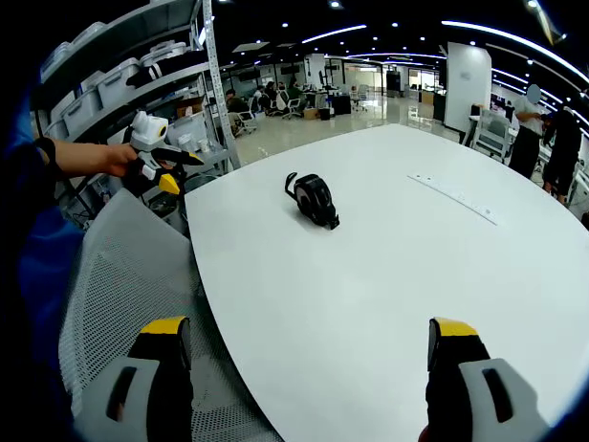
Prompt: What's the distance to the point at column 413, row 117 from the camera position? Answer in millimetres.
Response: 4127 millimetres

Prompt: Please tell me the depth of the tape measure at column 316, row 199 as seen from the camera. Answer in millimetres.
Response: 371 millimetres

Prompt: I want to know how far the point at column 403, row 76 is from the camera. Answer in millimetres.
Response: 4618 millimetres

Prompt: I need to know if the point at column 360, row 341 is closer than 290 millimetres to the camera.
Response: Yes

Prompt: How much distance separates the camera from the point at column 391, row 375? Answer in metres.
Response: 0.168 metres

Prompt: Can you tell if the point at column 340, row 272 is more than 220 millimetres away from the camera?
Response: Yes

